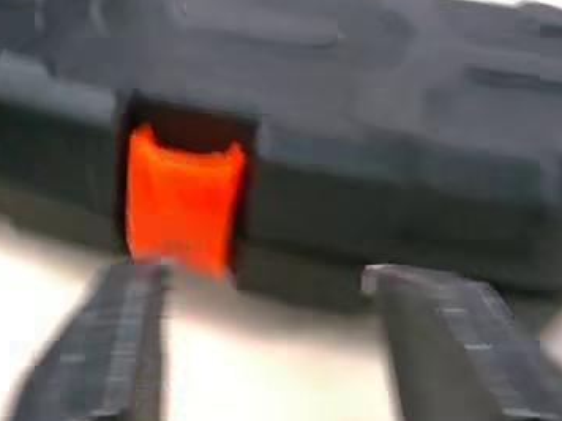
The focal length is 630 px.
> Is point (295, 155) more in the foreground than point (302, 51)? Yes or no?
Yes
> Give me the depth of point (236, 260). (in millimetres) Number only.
168
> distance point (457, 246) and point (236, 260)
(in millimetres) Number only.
56
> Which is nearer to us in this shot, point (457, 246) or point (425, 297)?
point (425, 297)
